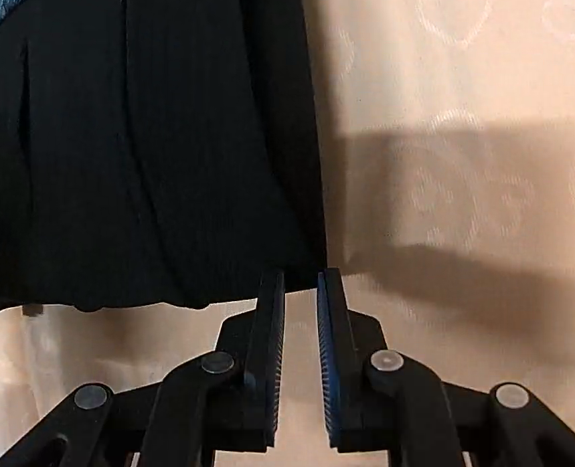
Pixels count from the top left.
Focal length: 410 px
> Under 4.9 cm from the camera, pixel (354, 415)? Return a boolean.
False
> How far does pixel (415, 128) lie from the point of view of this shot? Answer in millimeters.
155
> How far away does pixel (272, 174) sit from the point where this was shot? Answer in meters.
0.125
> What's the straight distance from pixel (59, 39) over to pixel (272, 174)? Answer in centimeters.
12.1
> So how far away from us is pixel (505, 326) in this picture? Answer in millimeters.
150
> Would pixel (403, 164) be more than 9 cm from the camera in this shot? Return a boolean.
True
